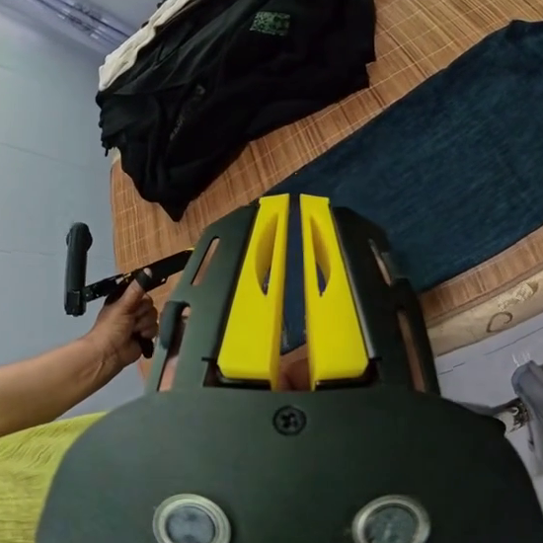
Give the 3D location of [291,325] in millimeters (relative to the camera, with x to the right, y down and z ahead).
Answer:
(27, 75, 383)

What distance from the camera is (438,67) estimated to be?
0.872 feet

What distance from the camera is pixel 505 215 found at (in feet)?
0.78

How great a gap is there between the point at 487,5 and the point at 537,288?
17.05 inches

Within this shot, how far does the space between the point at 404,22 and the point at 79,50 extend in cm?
161.9

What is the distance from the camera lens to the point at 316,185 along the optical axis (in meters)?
0.37

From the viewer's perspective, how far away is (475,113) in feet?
0.80

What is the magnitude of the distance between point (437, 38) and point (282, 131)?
29.5 cm

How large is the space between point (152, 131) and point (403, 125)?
0.49 metres

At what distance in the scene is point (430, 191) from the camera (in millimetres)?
288

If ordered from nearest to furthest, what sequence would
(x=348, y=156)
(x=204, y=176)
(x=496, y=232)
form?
1. (x=496, y=232)
2. (x=348, y=156)
3. (x=204, y=176)

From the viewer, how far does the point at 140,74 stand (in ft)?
1.72

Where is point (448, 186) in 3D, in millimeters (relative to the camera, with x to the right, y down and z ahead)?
(214, -95, 275)

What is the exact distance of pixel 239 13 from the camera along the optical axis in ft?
1.08

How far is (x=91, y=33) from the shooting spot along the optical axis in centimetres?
91.9

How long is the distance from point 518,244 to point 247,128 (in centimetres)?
43.1

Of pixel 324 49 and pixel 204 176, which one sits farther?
pixel 204 176

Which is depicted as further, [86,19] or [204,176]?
[86,19]

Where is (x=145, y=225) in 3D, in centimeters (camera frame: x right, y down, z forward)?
(-29.6, -9.7, 60.3)

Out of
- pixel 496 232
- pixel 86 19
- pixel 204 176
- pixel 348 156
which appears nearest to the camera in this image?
pixel 496 232

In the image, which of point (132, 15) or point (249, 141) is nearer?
point (249, 141)

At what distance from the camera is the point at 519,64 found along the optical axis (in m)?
0.19

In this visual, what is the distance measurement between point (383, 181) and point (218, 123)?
28.0 centimetres
